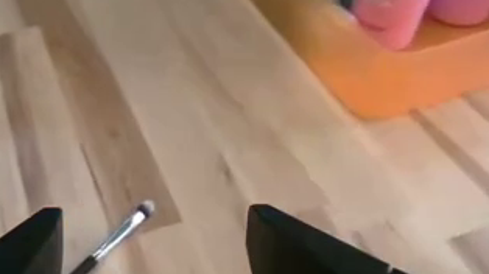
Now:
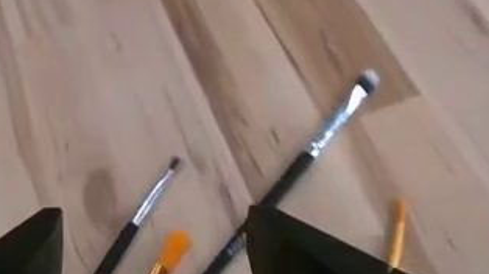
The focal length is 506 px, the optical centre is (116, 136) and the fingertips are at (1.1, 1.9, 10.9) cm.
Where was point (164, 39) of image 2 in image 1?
[8, 167]
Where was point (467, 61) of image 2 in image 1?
[217, 202]
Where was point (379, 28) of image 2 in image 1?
[163, 174]
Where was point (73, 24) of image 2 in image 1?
out of view
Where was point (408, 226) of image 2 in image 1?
out of view
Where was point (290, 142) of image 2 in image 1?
[83, 249]
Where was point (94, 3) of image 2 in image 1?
out of view
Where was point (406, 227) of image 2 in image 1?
out of view
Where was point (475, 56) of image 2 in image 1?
[222, 200]
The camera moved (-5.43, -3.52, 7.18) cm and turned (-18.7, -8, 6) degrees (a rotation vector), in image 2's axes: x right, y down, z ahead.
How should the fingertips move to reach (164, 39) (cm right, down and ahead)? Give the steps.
In image 1: (8, 167)
Lens distortion: small
With the camera's turn undone = (8, 167) rotated by (18.7, 8, -6) degrees = (74, 7)
Parallax in x = 74 − 164 = -90 px
Pixels from centre = 74 − 116 = -42 px
Depth = (focal length × move right − pixels from centre × move ahead) / parallax = (506 × (-5.43) − (-42) × 7.18) / (-90) = (-2747.58 − (-301.56)) / (-90) = -2446.02 / (-90) = 27.2 cm
Right of the camera = (x − centre x) × depth / focal length = (164 − 116) × 27.2 / 506 = 2.6 cm
Down from the camera = (y − centre y) × depth / focal length = (39 − 136) × 27.2 / 506 = -5.2 cm
From the fingertips = (right, down, depth) − fingertips = (2.6, -5.2, 27.2) − (1.1, 1.9, 10.9) = (1.5, -7.1, 16.3) cm
If I closed now, would that point be between the fingertips? no
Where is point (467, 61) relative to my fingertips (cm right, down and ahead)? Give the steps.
In image 1: (217, 202)
Lens distortion: small
With the camera's turn undone = (217, 202) rotated by (18.7, 8, -6) degrees = (293, 19)
Parallax in x = 293 − 467 = -174 px
Pixels from centre = 293 − 116 = 177 px
Depth = (focal length × move right − pixels from centre × move ahead) / parallax = (506 × (-5.43) − 177 × 7.18) / (-174) = (-2747.58 − 1270.86) / (-174) = -4018.44 / (-174) = 23.1 cm
Right of the camera ≈ 16.3 cm
Down from the camera ≈ -3.5 cm
From the fingertips = (right, down, depth) − fingertips = (16.3, -3.5, 23.1) − (1.1, 1.9, 10.9) = (15.2, -5.4, 12.2) cm
If I closed now, would that point be between the fingertips? no
